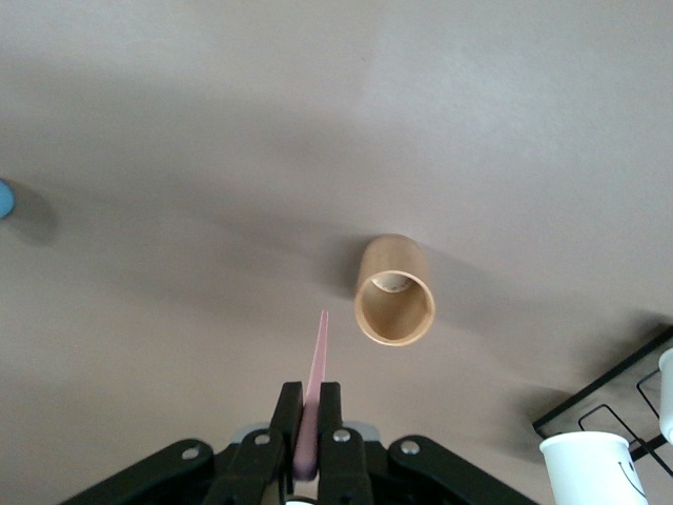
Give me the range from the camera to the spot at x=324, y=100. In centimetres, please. It's about 46.0 centimetres away.
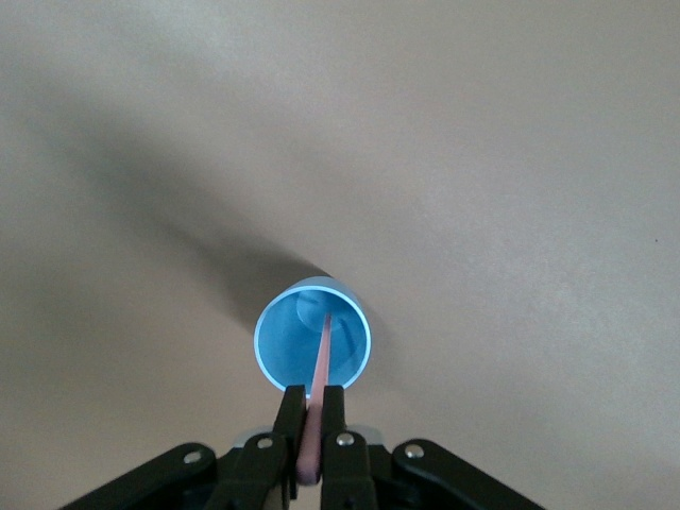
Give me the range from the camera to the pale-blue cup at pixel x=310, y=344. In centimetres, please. It's about 35.9 centimetres away.
